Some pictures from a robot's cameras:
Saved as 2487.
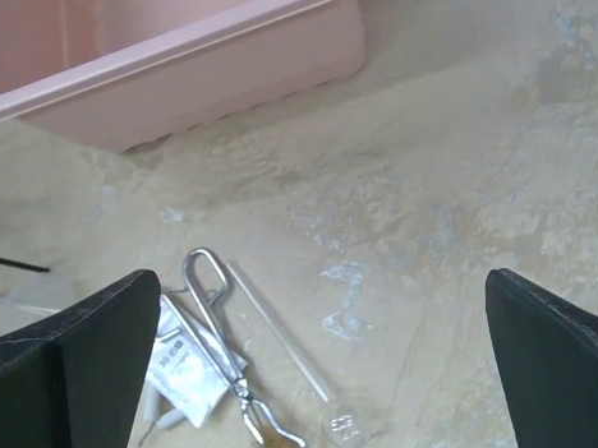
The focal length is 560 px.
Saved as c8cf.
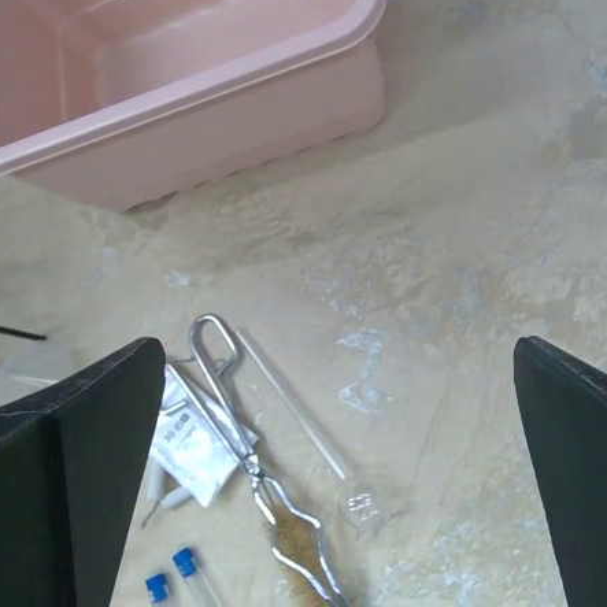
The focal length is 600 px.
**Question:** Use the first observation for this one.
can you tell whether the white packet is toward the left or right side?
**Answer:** Left.

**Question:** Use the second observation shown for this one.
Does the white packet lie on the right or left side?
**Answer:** Left.

